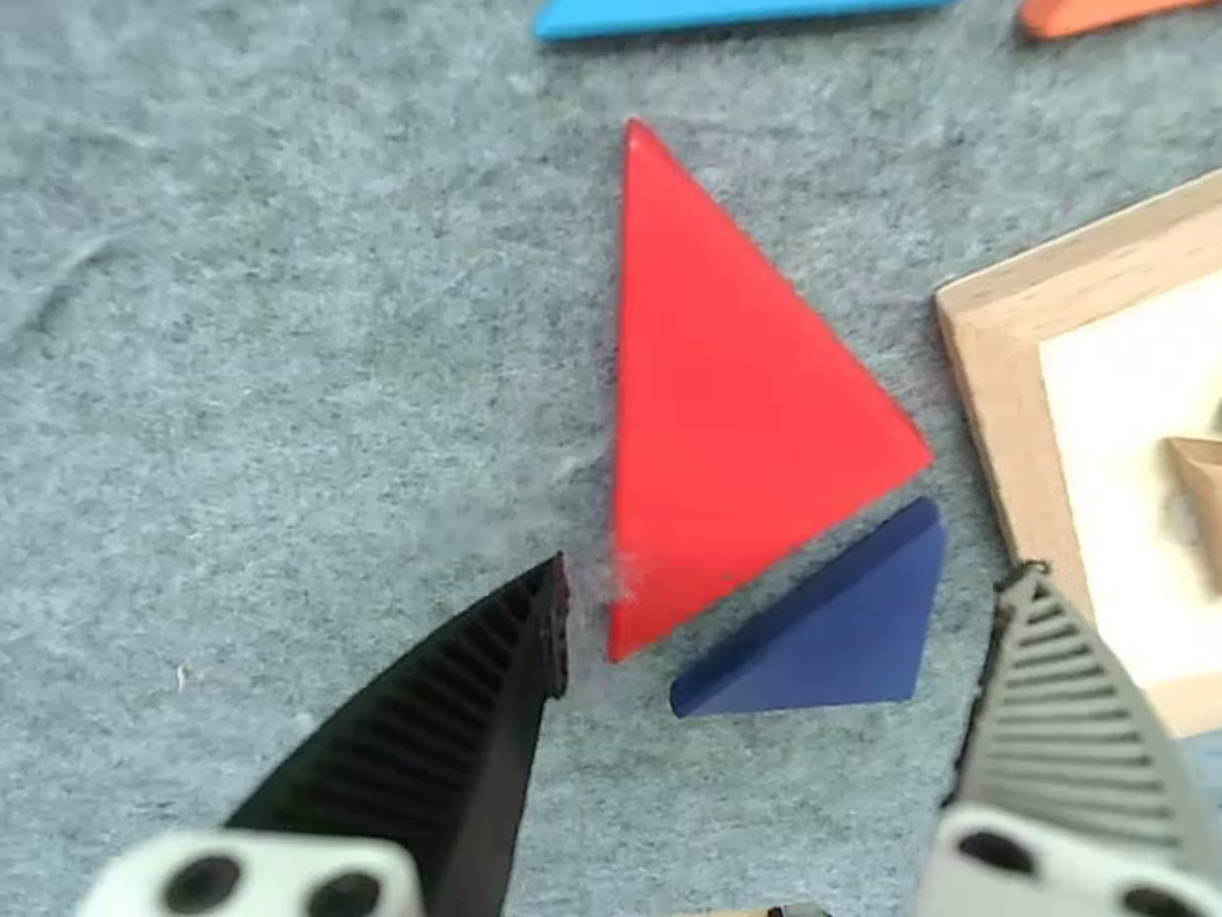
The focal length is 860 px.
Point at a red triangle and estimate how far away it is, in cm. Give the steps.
Location: (757, 434)
Endpoints: (619, 390), (888, 398)
Size in the image = sqrt((888 - 619)^2 + (398 - 390)^2) = 269 px
Real size: about 4.0 cm
Depth = focal length * real size / size in the image = 860 * 4.0 / 269 = 12.8 cm
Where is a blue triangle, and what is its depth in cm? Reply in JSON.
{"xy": [842, 640], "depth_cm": 15.8}
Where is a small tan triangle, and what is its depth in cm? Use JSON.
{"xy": [1198, 457], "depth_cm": 13.4}
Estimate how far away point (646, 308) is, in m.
0.115
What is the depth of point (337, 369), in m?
0.129
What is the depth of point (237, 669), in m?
0.172
